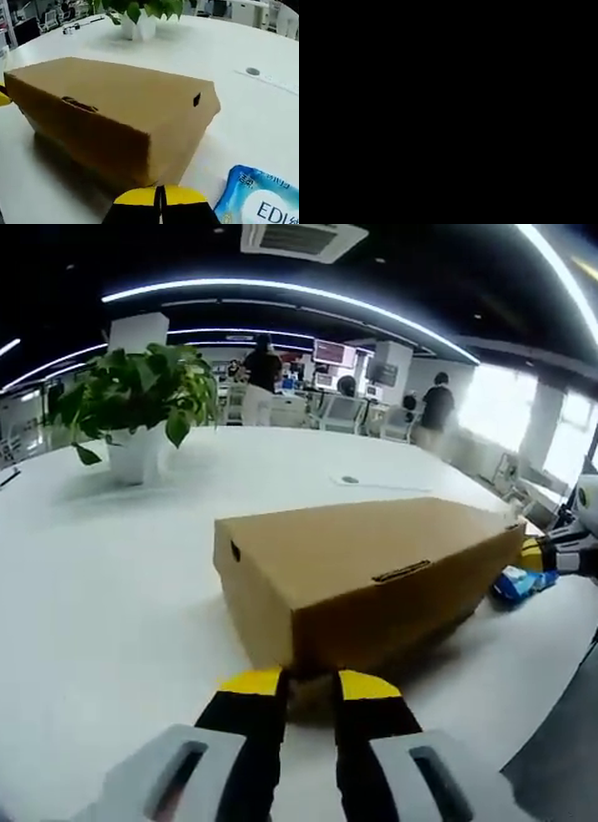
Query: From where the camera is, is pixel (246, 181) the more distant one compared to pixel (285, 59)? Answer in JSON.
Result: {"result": false}
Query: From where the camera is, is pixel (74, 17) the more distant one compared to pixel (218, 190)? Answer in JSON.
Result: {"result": true}
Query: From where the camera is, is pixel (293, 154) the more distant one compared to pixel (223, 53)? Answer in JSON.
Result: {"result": false}
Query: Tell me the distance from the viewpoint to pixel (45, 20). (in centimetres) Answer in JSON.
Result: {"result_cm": 415.2}
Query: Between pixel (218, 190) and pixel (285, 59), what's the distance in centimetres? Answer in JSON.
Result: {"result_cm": 52.8}
